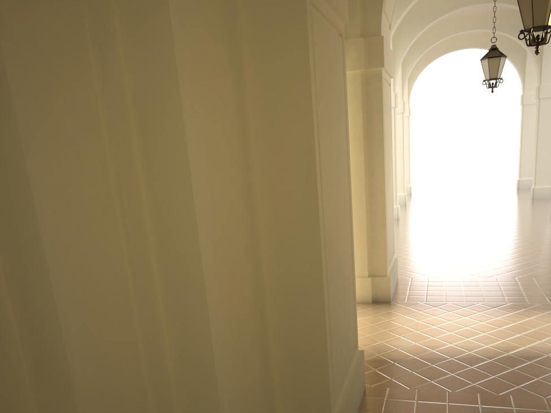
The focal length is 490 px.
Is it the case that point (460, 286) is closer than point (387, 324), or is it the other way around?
point (387, 324)

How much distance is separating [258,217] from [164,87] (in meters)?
1.27

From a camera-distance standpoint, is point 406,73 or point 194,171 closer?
point 194,171

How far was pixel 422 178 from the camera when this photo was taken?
33.1 m

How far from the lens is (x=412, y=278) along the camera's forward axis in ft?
30.3

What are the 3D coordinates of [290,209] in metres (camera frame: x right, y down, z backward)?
(0.11, 0.02, -3.61)

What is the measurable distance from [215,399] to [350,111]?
225 inches

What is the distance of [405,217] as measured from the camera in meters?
16.9

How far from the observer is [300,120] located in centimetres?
351

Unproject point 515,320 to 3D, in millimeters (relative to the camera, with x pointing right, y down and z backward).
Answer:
(3331, 1566, -6669)

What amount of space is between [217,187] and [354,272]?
7.60ft

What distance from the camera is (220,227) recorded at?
302 cm

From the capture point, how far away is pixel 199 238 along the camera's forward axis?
2755 mm

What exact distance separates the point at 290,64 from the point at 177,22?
39.1 inches

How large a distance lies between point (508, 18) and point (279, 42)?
1797 cm

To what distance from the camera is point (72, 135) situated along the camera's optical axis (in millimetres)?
2364

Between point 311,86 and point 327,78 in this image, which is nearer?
point 311,86

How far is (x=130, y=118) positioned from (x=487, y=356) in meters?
4.87

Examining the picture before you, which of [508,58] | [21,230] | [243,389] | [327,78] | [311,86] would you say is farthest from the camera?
[508,58]

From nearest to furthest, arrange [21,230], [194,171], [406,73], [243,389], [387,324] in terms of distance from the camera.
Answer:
1. [21,230]
2. [194,171]
3. [243,389]
4. [387,324]
5. [406,73]

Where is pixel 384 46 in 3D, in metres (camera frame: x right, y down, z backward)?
(1.59, -2.29, -7.67)

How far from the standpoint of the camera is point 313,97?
350 centimetres

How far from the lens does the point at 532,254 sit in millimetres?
10331
